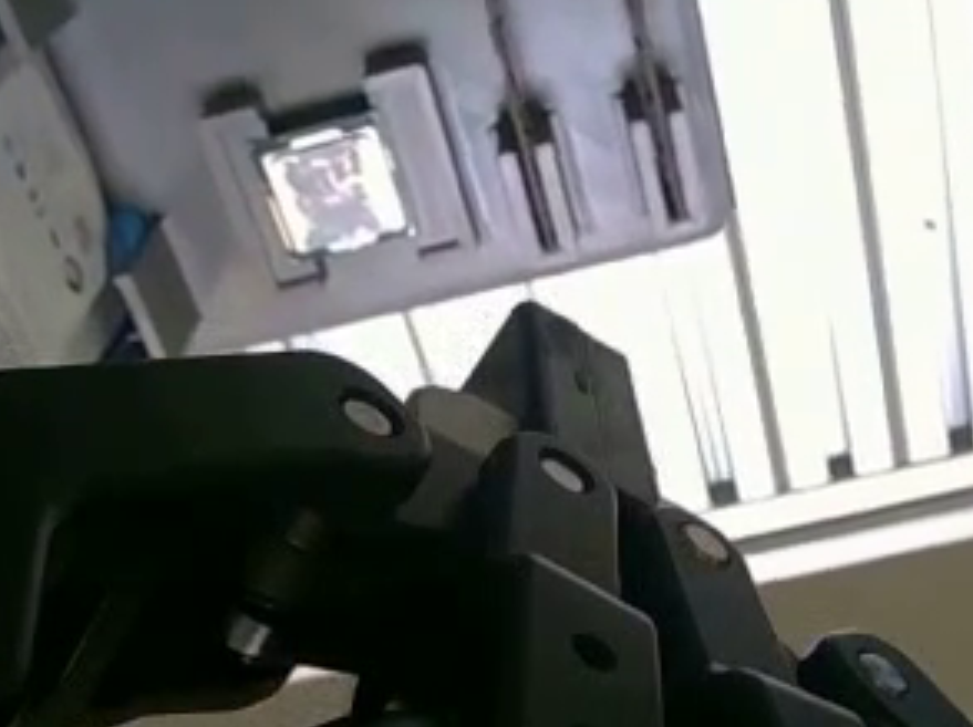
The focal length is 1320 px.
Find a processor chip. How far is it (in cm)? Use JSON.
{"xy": [330, 174], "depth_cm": 35.8}
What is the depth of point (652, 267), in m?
0.396
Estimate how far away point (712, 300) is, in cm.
40.1
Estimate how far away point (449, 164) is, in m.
0.359
